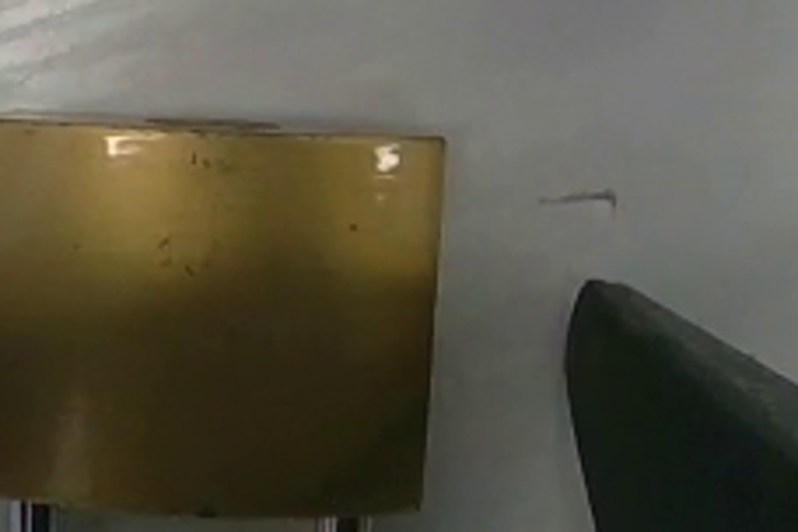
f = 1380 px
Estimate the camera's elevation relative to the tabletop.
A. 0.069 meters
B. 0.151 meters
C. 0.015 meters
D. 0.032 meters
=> B
